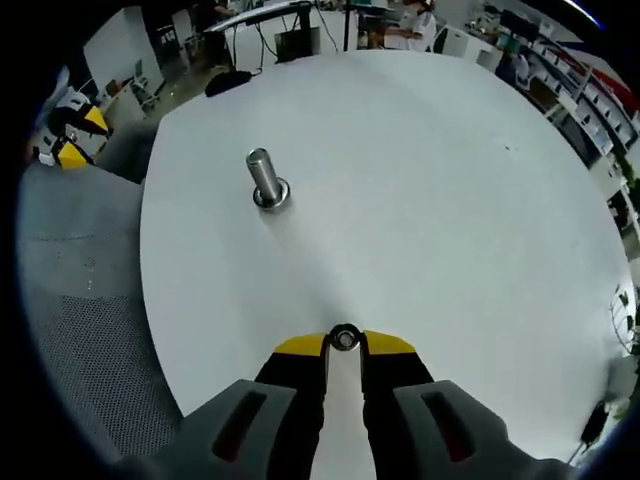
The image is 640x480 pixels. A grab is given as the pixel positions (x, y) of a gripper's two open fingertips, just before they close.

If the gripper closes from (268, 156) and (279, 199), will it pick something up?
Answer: Yes

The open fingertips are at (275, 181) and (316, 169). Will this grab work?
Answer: No

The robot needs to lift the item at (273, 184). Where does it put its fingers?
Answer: [[247, 187], [285, 173]]

